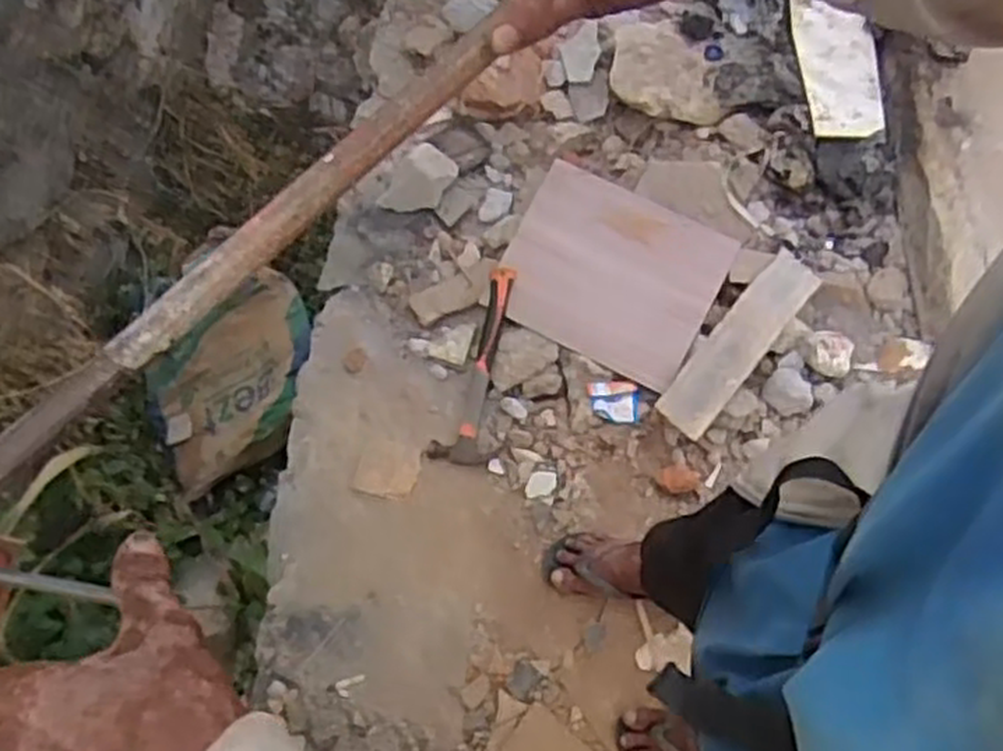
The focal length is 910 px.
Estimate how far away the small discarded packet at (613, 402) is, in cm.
155.9
